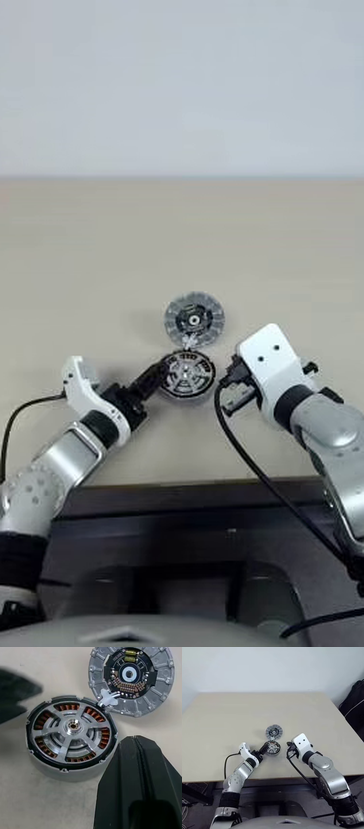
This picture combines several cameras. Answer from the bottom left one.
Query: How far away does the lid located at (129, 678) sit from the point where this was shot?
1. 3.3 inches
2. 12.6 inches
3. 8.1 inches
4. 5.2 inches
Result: 3
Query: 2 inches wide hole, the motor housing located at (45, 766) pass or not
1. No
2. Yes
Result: 1
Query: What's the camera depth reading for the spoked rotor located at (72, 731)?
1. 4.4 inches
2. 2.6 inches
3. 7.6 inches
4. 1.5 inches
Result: 3
